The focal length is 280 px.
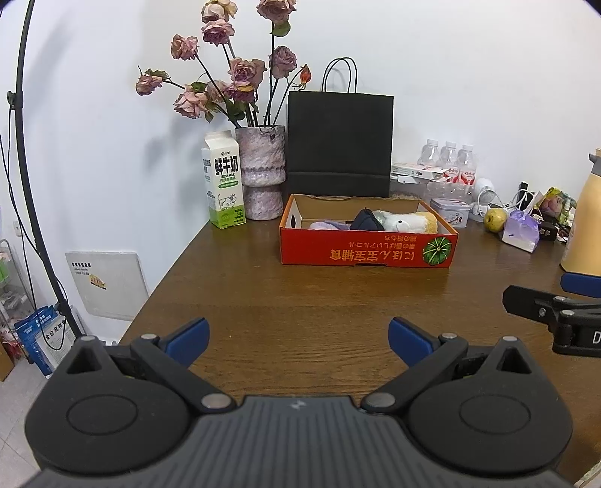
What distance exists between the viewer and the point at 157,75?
19.71 inches

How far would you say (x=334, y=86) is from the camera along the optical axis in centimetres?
67.5

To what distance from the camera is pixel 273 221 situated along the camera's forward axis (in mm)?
722

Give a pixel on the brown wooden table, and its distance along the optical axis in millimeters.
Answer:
(301, 300), 417 millimeters

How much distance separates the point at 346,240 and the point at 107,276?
38.88 inches

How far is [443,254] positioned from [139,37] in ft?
3.418

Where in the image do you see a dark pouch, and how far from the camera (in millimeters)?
(366, 220), 543 millimeters

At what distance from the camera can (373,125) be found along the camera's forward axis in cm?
61.1

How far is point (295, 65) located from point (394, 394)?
0.623 metres

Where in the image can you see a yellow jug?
(586, 222)

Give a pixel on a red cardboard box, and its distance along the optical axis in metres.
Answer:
(366, 250), 0.489 metres

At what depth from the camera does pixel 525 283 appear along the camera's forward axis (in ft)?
1.411

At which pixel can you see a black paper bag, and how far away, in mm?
[340,145], 641 mm

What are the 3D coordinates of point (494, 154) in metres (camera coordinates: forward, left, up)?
(0.722, -0.643, 0.316)

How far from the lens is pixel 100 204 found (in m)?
0.830

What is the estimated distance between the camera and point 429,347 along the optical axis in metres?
0.099

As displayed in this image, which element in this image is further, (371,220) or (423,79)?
(423,79)

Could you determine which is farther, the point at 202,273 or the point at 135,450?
the point at 202,273

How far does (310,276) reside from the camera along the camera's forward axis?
1.575 feet

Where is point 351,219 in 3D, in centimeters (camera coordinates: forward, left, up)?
(70.3, -13.2, 7.8)

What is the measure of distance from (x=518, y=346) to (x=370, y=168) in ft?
2.087

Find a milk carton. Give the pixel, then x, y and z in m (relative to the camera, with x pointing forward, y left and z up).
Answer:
[224,184], at (0.640, 0.179, 0.157)

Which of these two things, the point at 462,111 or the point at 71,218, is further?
the point at 71,218
